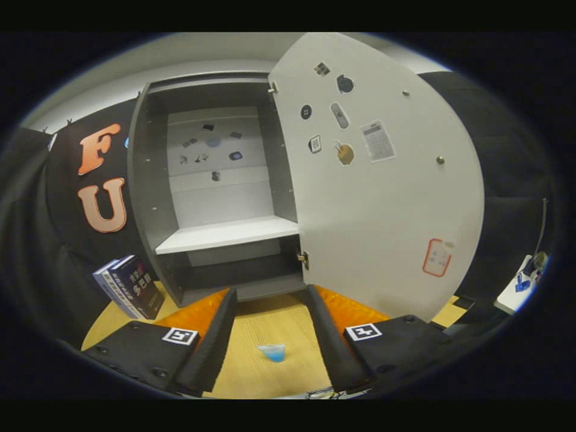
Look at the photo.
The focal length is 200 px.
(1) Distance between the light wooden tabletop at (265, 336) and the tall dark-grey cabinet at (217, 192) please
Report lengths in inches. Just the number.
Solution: 22.4
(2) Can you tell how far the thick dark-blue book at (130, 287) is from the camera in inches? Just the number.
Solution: 16.8
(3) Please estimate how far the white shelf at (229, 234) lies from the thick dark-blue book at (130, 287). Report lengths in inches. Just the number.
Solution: 15.5
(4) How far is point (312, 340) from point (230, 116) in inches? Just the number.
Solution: 35.7
